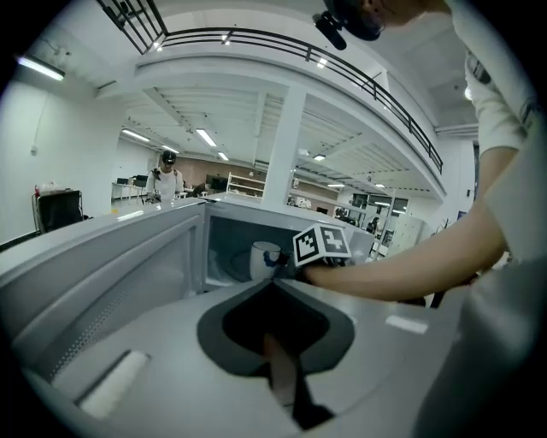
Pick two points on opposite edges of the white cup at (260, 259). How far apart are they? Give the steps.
Physical size ≈ 7.2 cm
Endpoints: (250, 258), (276, 263)
Size in the image = sqrt((276 - 250)^2 + (263 - 258)^2) = 26 px
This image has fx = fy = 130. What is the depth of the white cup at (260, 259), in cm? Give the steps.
Distance from the camera = focal length * physical size / size in the image = 130 * 7.2 / 26 = 36.0 cm
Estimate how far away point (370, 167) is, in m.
3.07
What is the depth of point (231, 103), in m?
1.79
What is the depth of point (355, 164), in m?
3.30
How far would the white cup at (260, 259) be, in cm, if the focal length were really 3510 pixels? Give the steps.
Distance from the camera = focal length * physical size / size in the image = 3510 * 7.2 / 26 = 972.0 cm
